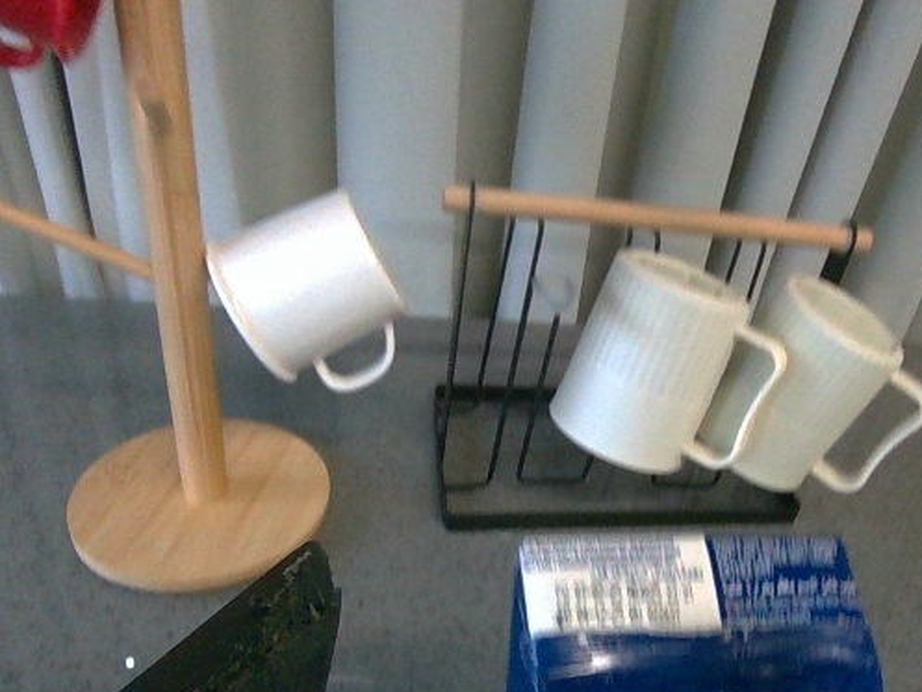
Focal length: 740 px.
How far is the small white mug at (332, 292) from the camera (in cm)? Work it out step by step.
Physical size ≈ 6.9 cm
Opposite edges: (241, 338), (384, 267)
Apparent size = √((384 − 241)² + (338 − 267)²) = 160 px
Distance from the camera = focal length × physical size / apparent size = 740 × 6.9 / 160 = 31.9 cm
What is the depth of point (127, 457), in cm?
40.8
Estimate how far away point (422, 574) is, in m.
0.394
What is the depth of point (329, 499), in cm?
42.9
